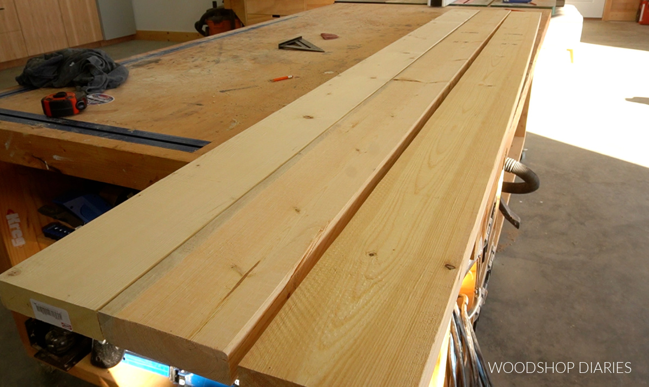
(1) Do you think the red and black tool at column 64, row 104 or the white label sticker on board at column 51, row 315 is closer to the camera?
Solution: The white label sticker on board
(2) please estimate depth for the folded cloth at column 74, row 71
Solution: About 195.1cm
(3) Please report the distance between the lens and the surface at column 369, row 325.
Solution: About 103.7cm
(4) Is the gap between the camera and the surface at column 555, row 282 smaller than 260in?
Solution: Yes
